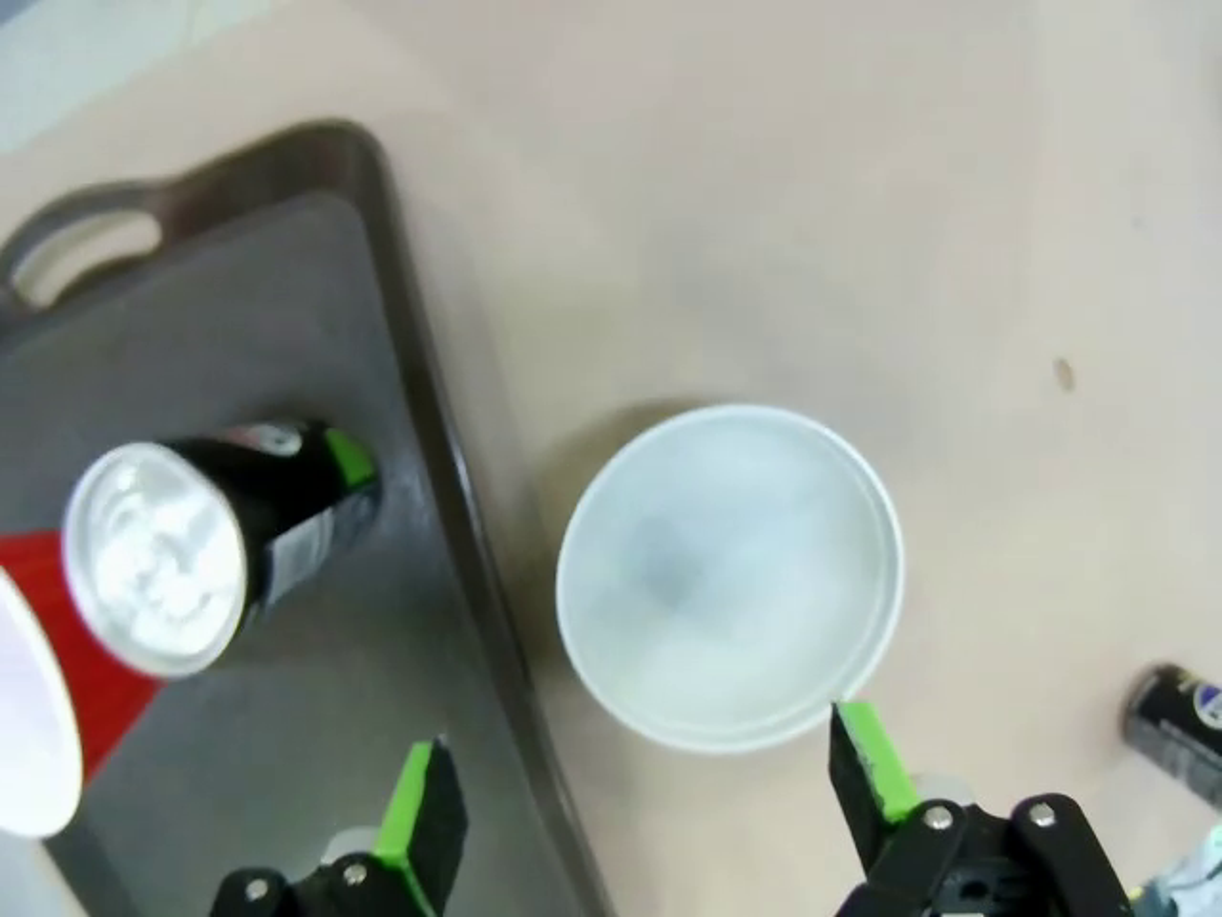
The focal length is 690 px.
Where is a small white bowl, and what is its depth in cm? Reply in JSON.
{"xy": [732, 572], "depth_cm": 25.2}
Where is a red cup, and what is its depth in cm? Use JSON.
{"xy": [107, 696], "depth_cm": 16.5}
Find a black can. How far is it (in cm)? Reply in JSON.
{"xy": [188, 533], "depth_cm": 12.9}
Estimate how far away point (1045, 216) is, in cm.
24.9
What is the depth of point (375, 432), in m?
0.242
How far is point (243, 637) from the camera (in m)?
0.247
